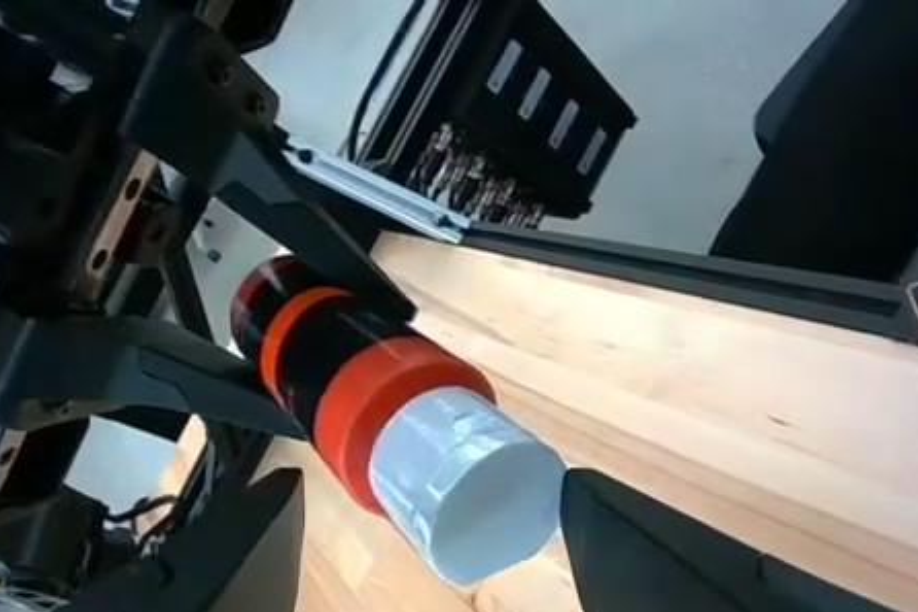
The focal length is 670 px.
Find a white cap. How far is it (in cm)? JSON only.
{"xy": [466, 474], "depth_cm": 9.3}
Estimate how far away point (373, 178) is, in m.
0.487
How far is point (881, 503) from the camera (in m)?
0.225
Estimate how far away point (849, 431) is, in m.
0.240
